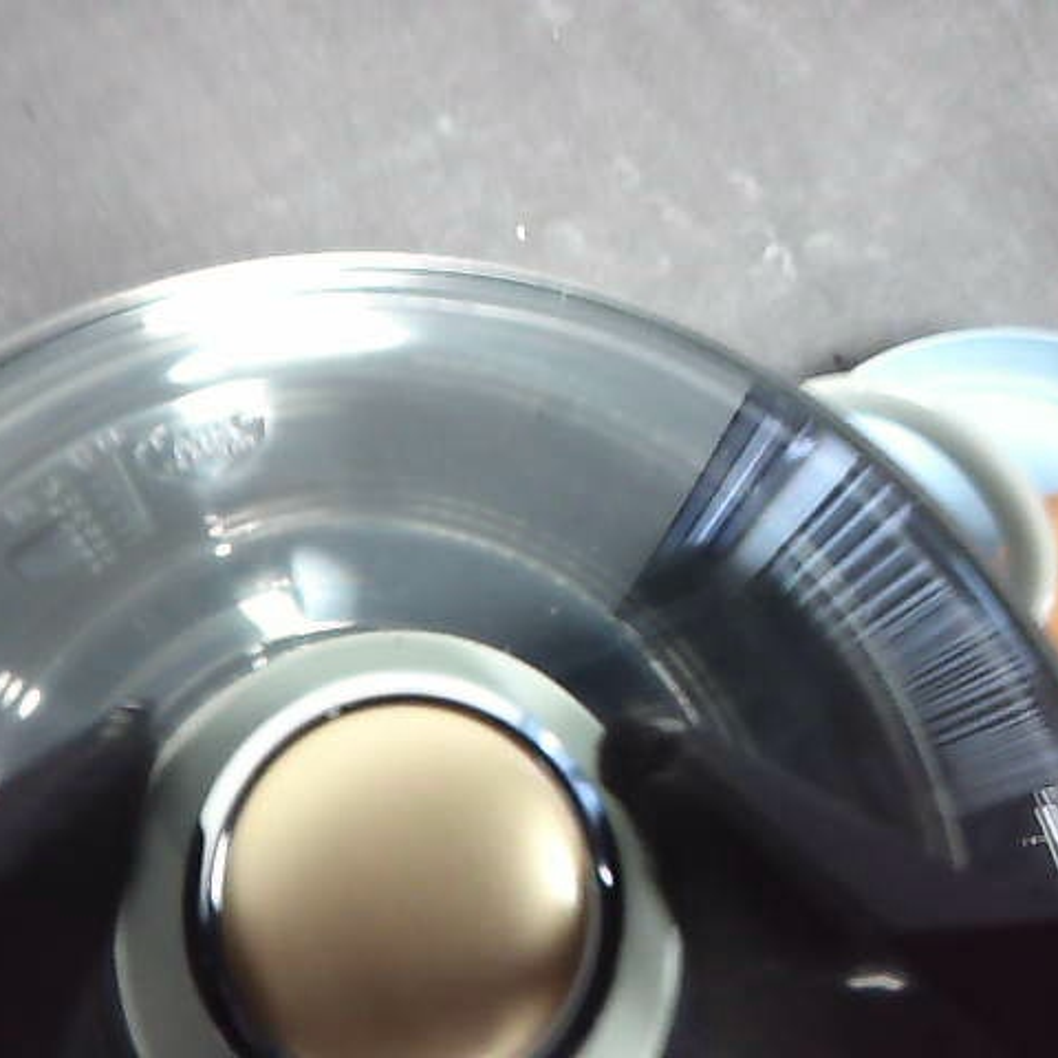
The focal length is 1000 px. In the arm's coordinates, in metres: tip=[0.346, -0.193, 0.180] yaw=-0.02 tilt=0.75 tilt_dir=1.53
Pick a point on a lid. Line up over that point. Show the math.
Lid: at (333, 508)
Where the gripper would land: (390, 732)
Gap right in the image ≈ -0.011 m
Gap up in the image ≈ 0.066 m
Image right, in the arm's axes = (cos(yaw), sin(yaw)) = (cos(-0.02), sin(-0.02)) = (1.000, -0.020)
Image up, in the arm's axes = (-sin(yaw), cos(yaw)) = (0.020, 1.000)
Move = gap right × image right + gap up × image up = -0.011 × (1.000, -0.020) + 0.066 × (0.020, 1.000) = (-0.010, 0.066) m
New position = tip + move = (0.346, -0.193) + (-0.010, 0.066) = (0.336, -0.127) m
Distance to move = √((-0.010)² + 0.066²) = 0.067 m
Lined up before the move (within 0.02 m)? 0.067 ≥ 0.02, so no
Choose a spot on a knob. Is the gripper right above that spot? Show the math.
Knob: at (402, 884)
Where the gripper would land: (390, 732)
Gap right in the image ≈ 0.001 m
Gap up in the image ≈ -0.020 m
Image right, in the arm's axes = (cos(yaw), sin(yaw)) = (cos(-0.02), sin(-0.02)) = (1.000, -0.020)
Image up, in the arm's axes = (-sin(yaw), cos(yaw)) = (0.020, 1.000)
Move = gap right × image right + gap up × image up = 0.001 × (1.000, -0.020) + (-0.020) × (0.020, 1.000) = (0.001, -0.020) m
New position = tip + move = (0.346, -0.193) + (0.001, -0.020) = (0.347, -0.213) m
Distance to move = √(0.001² + (-0.020)²) = 0.02002 m
Lined up (within 0.02 m)? 0.02002 ≥ 0.02, so no
